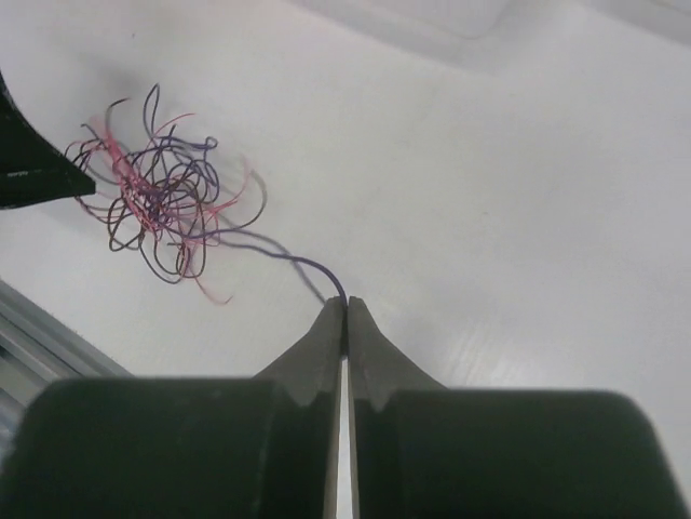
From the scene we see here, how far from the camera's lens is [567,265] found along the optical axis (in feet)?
1.050

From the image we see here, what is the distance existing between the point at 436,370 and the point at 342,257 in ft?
0.387

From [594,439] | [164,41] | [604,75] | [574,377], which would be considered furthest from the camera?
[164,41]

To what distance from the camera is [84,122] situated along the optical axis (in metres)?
0.423

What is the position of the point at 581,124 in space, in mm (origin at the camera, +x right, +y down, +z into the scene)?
(191, -109, 337)

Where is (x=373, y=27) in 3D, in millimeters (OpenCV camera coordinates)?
(25, -215, 387)

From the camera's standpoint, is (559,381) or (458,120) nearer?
(559,381)

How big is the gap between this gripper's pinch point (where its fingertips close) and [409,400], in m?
0.118

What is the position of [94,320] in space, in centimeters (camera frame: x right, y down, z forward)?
(-23.2, 5.6, 38.3)

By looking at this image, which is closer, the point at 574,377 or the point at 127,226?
the point at 574,377

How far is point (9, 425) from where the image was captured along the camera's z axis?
0.378 metres

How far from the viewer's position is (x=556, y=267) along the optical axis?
0.321 metres

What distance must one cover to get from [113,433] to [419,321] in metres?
0.315

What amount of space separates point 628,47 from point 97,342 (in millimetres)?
523

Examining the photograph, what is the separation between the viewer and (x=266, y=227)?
370 mm

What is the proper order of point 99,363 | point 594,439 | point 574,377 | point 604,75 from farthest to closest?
point 99,363, point 604,75, point 574,377, point 594,439

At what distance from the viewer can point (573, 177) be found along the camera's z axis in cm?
33.1

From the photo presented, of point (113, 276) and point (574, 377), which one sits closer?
point (574, 377)

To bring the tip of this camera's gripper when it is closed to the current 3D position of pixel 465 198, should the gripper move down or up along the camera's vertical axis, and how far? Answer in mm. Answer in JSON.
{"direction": "up", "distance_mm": 68}

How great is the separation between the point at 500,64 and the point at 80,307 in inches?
17.22

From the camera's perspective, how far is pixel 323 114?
38.0cm

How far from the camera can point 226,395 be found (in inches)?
1.27

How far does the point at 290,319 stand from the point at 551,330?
0.673ft

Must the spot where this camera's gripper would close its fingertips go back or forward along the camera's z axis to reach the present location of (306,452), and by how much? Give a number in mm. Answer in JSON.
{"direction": "back", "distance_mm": 99}

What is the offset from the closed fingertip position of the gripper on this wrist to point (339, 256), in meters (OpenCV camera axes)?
(-0.004, -0.020, 0.205)

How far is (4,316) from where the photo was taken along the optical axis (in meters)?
0.401

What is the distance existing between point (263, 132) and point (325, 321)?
30.8 centimetres
